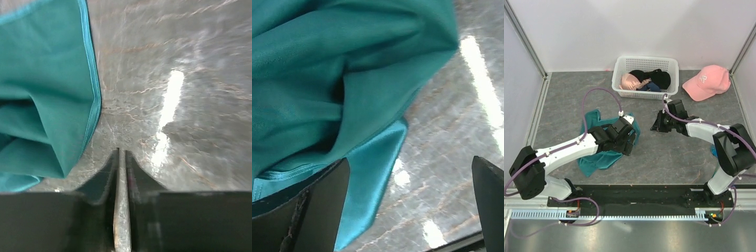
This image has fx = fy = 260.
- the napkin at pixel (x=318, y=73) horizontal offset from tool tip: 63 millimeters left.
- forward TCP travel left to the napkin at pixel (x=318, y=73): 61 millimeters.
